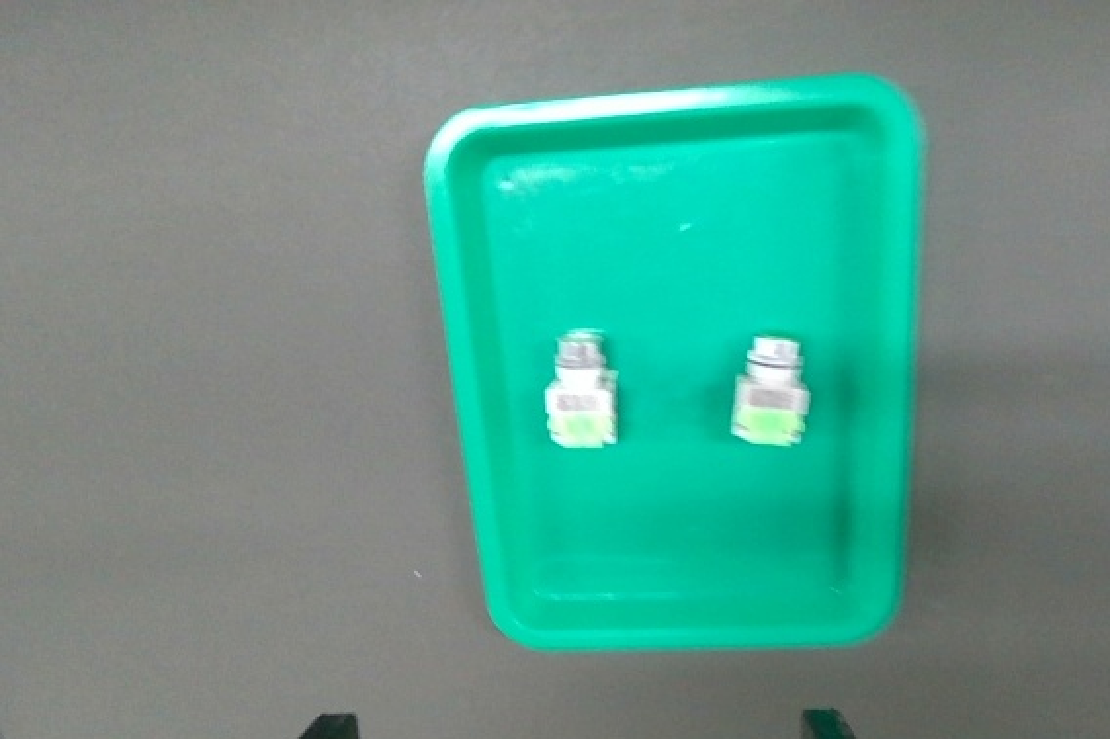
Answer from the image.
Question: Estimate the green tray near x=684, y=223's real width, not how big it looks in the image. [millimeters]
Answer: About 263 millimeters

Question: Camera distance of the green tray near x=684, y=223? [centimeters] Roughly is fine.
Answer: About 44 centimeters

